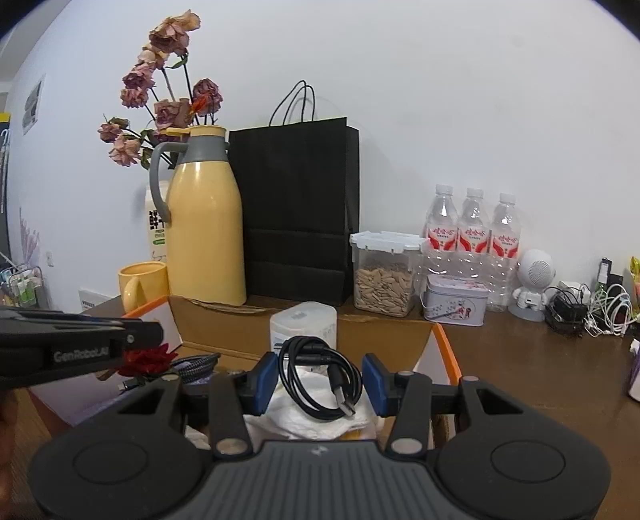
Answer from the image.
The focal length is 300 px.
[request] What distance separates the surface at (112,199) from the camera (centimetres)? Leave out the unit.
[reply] 80.1
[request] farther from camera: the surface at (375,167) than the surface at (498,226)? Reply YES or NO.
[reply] YES
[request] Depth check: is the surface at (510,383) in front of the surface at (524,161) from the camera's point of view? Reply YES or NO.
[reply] YES
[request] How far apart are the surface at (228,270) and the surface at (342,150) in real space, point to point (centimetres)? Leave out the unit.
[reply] 27.0
